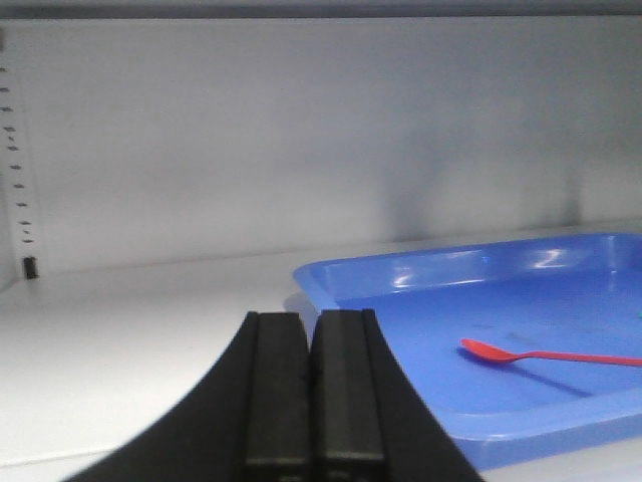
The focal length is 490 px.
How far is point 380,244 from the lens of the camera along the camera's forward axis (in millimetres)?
593

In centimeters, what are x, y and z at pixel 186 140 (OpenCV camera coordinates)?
(-13.9, -8.9, 55.6)

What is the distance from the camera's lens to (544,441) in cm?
18.1

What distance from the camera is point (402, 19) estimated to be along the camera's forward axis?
1.927ft

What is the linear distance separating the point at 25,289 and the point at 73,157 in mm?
148

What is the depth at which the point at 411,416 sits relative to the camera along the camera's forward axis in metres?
0.079

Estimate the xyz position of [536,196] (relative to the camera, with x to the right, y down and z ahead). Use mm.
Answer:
(299, -31, 657)

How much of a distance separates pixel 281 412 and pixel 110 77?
1.728 feet

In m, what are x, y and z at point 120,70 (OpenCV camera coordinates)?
(-0.202, -0.159, 0.532)

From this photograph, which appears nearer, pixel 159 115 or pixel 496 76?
pixel 159 115

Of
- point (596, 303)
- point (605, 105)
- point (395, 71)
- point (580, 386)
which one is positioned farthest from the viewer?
point (605, 105)

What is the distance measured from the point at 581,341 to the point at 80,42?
0.527 m

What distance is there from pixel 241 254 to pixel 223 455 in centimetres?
52.5

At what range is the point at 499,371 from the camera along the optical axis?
270 mm

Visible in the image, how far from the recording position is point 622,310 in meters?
0.349

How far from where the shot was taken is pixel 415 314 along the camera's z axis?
13.99 inches

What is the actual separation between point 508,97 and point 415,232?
0.675ft

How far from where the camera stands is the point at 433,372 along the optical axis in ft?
0.891

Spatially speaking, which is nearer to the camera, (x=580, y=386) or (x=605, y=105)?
(x=580, y=386)

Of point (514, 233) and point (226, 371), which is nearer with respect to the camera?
point (226, 371)

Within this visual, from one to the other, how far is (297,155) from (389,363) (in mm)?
503

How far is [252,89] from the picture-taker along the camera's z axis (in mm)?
563

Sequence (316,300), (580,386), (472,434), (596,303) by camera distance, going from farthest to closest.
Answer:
(596,303) → (316,300) → (580,386) → (472,434)
